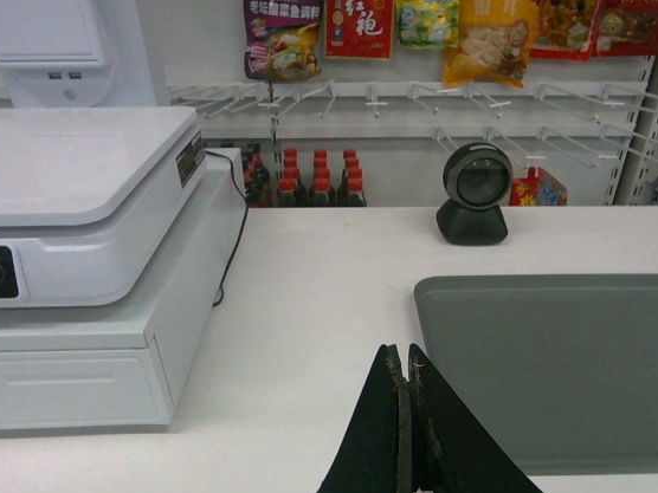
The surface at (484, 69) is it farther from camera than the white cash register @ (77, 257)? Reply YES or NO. YES
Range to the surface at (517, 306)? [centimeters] 52.8 centimeters
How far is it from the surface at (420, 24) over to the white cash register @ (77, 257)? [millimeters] 907 millimeters
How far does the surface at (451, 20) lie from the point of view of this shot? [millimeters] 1001 millimeters
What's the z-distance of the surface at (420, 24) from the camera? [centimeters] 100.6 centimeters
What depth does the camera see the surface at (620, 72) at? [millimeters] 1087 millimeters
